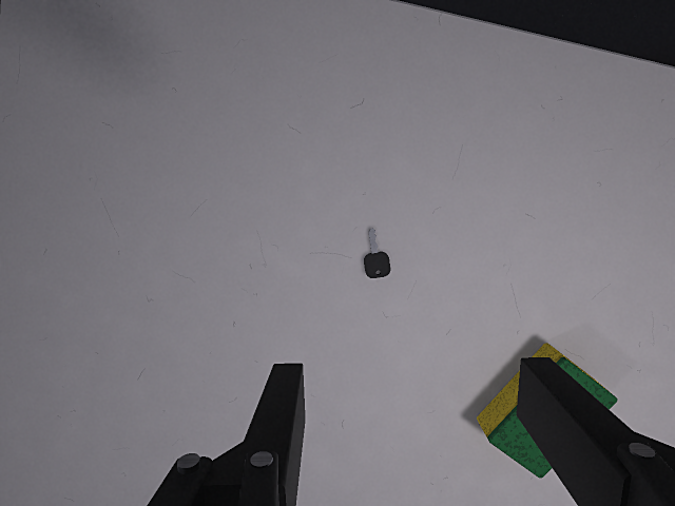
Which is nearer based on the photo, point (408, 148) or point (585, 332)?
point (408, 148)

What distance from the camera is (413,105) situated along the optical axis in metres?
0.349

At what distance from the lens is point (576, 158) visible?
35.9cm

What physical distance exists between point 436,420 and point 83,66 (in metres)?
0.417

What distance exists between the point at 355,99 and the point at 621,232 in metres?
0.248

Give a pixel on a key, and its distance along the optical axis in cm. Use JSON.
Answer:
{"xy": [375, 259], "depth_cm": 37.1}

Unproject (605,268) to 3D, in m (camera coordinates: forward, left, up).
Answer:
(0.378, -0.230, -0.013)

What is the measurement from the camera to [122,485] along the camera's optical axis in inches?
16.41

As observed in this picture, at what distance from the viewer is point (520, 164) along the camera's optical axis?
35.9cm

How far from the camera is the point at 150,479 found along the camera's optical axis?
0.416 metres

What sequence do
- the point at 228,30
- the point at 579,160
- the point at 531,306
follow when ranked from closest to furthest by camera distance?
the point at 228,30, the point at 579,160, the point at 531,306

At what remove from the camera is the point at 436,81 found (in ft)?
1.133

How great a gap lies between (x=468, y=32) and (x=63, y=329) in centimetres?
41.5

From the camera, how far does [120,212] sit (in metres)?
0.364

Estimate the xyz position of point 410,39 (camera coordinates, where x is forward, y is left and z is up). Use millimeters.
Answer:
(339, -56, 164)

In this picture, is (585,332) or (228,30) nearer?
(228,30)

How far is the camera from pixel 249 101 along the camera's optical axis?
0.347m

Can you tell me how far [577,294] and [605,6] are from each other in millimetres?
1064
